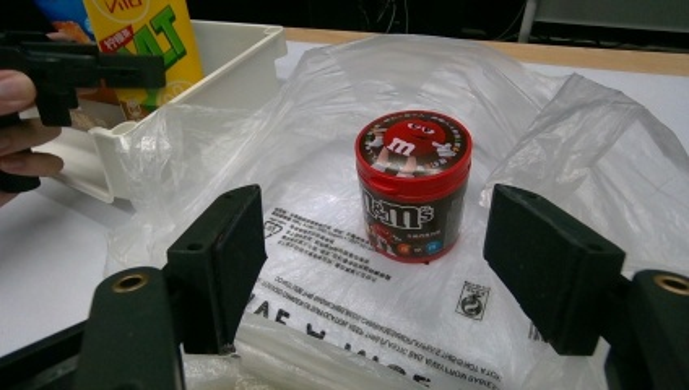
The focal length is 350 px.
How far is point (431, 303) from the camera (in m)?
0.205
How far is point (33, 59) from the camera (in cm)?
21.5
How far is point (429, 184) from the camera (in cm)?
17.7
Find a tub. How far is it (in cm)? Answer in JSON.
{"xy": [413, 186], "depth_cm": 17.7}
